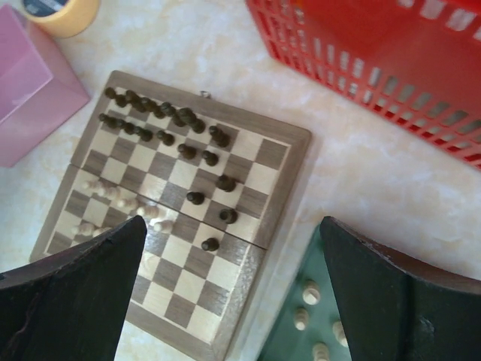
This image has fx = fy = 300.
how far sideways is the board seen at (x=191, y=291) from the tool tip -> 0.053 metres to the left or so.
Left or right of the claw is the pink box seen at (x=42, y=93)? -> Left, judging by the image.
Would the pink box remain out ahead of the end effector after it moves 0.6 metres forward? Yes or no? -> No
In this wrist-cam shot, is the green tray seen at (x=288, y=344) on the left or the right side of the fingers? -> Hmm, right.
From the camera, how far is the dark pawn seen at (x=196, y=198)? -> 0.341 metres from the camera.
